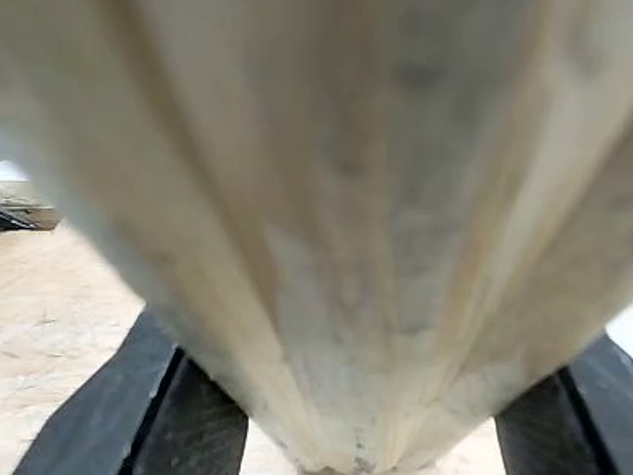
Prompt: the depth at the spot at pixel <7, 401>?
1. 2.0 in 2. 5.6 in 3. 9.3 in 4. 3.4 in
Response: 2

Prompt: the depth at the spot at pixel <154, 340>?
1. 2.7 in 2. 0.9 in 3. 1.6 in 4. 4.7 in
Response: 1

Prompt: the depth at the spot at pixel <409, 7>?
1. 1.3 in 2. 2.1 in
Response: 1

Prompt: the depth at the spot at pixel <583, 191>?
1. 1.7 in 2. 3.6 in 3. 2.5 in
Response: 1

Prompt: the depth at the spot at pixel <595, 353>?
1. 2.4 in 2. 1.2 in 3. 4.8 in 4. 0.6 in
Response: 1

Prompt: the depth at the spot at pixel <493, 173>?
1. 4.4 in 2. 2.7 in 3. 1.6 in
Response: 3

